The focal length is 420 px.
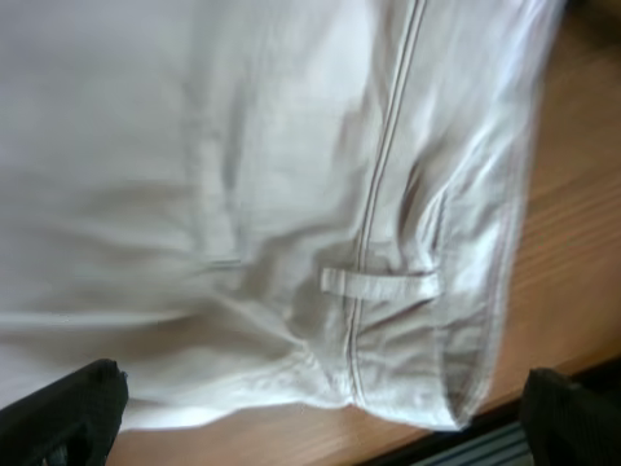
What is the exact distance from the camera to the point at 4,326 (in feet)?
0.74

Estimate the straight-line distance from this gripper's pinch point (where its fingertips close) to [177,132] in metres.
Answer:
0.15

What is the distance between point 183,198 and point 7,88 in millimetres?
85

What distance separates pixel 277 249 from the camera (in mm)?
244

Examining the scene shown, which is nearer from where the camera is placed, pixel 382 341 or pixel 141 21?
pixel 141 21

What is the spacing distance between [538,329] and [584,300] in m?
0.04

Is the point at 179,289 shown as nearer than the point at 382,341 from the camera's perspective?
Yes

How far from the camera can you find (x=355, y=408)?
0.32 metres

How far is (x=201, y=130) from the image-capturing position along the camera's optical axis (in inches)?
8.10

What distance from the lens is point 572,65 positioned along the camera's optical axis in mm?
239

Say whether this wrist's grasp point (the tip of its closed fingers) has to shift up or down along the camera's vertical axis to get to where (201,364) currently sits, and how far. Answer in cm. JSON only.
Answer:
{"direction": "down", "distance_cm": 4.9}

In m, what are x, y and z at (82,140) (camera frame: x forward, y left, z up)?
(0.195, 0.105, 0.042)

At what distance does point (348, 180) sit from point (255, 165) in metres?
0.05

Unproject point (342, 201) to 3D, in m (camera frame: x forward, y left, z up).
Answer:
(0.241, -0.018, 0.018)

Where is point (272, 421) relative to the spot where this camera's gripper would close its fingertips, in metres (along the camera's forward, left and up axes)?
(0.209, 0.030, -0.102)

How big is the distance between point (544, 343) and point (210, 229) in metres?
0.29

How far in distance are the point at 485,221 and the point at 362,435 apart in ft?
0.65

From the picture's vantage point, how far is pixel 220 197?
22.3cm

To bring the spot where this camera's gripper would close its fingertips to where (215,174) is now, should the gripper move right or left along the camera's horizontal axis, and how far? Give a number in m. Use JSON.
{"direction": "left", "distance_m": 0.051}

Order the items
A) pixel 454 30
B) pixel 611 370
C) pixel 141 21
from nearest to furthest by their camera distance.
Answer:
pixel 141 21, pixel 454 30, pixel 611 370

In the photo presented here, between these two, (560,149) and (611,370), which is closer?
(560,149)

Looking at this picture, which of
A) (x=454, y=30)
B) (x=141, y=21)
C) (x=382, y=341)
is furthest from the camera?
(x=382, y=341)

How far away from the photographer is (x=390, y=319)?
286mm

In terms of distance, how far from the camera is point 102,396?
0.09 meters

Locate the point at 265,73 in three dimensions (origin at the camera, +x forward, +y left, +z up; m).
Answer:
(0.201, 0.021, 0.076)

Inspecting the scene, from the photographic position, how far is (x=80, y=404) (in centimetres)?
8.0

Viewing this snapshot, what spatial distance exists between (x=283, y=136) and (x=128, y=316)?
5.25 inches
